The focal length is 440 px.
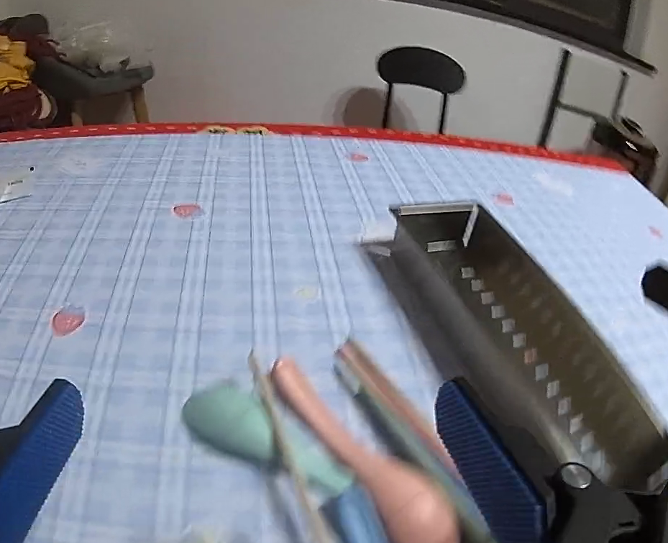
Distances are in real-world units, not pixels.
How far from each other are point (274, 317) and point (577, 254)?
33.5 cm

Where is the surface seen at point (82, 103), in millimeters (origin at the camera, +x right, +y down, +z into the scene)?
(-635, -440, 951)

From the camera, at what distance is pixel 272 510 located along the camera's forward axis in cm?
19.7

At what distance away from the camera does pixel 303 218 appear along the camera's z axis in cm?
40.5

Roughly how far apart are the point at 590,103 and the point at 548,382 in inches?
63.08

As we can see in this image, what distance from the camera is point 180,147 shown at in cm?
49.5

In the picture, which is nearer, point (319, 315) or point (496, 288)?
point (319, 315)

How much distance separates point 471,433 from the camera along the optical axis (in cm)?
9.3

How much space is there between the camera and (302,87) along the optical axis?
48.89 inches

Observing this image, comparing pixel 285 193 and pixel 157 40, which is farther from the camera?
pixel 157 40

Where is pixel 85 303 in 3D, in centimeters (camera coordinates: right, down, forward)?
(-17.6, 2.4, 28.1)

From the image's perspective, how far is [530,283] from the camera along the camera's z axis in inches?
13.15

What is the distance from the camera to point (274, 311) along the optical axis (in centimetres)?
30.6

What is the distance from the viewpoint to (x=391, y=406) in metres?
0.25

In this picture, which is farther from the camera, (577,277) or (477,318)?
(577,277)

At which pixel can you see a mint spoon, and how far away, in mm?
(232, 426), 215 mm

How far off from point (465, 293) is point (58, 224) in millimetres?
363

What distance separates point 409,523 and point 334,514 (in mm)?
37

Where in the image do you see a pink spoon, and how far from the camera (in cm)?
[412,509], 18.9 cm
